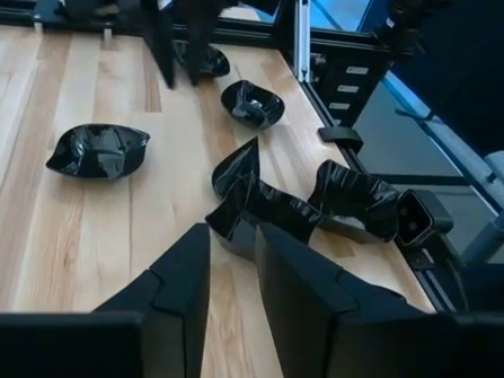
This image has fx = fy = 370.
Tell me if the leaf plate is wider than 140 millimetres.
no
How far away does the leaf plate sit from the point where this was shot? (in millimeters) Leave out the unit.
369
